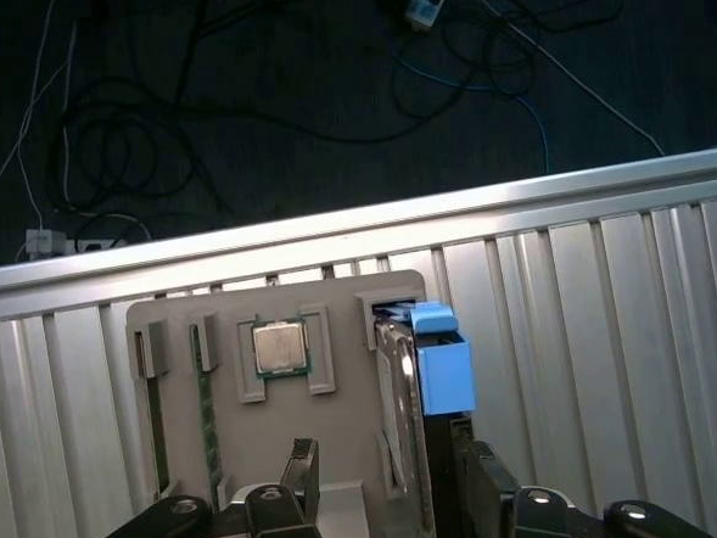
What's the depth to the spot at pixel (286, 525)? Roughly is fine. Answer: about 10 cm
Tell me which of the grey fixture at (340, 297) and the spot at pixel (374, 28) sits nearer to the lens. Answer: the grey fixture at (340, 297)
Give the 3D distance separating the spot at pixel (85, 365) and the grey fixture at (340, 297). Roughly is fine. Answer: about 18 cm
